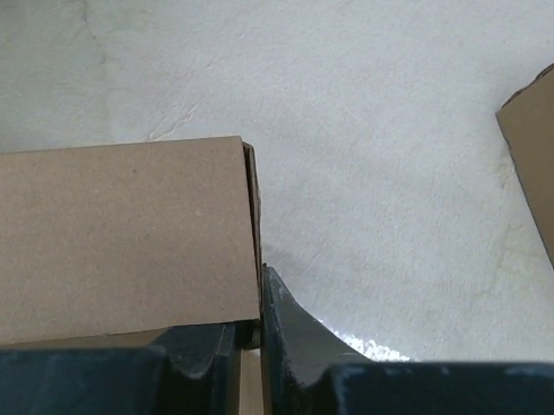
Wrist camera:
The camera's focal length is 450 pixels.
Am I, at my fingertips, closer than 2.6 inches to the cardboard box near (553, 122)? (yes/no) no
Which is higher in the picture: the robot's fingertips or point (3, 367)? the robot's fingertips
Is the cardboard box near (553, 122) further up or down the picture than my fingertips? up
